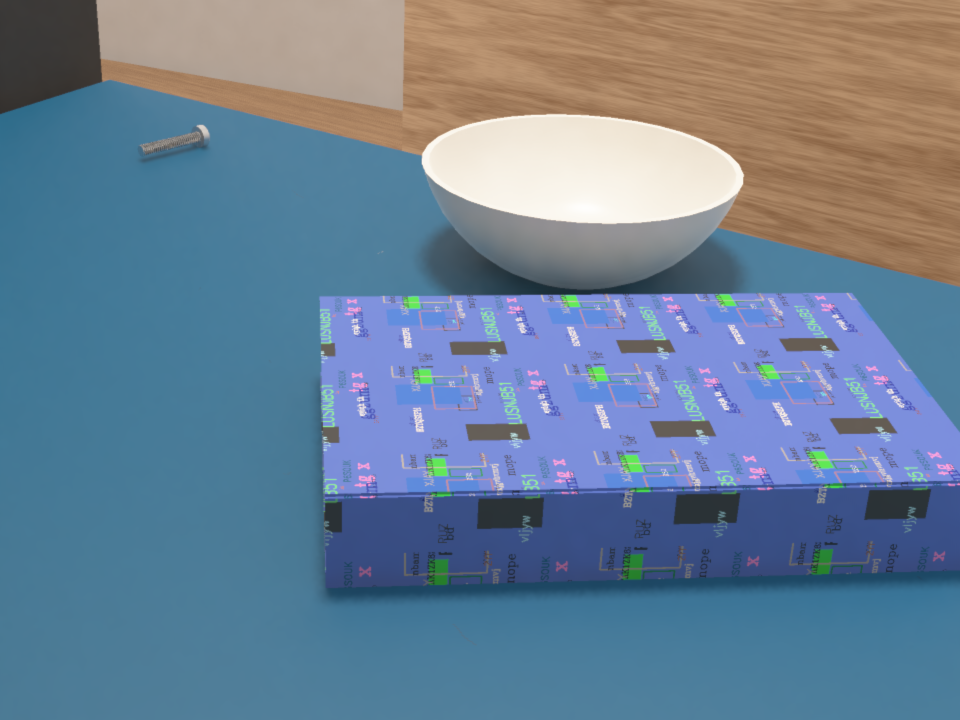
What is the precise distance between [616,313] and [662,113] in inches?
21.99

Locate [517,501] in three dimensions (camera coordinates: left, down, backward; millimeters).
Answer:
(-11, 41, -448)

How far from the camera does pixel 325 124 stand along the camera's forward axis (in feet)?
11.42

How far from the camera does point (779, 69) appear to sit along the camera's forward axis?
1032mm

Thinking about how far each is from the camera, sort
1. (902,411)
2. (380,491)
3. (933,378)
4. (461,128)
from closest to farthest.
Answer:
(380,491) → (902,411) → (933,378) → (461,128)

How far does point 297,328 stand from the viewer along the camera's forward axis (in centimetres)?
61.2

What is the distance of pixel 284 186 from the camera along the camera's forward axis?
75.5cm

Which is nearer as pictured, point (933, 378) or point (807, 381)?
point (807, 381)

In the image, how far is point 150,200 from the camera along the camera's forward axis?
0.73 meters

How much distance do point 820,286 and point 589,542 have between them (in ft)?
0.84

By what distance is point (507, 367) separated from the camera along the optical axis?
518 millimetres

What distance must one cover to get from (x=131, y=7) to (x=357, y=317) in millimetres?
3442

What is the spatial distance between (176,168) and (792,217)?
47.3 cm

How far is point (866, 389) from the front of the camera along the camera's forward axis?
514 millimetres

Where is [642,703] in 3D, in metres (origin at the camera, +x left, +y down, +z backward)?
(-0.044, 0.092, -0.413)

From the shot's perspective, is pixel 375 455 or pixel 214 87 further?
pixel 214 87

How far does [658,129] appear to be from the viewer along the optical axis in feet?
2.34
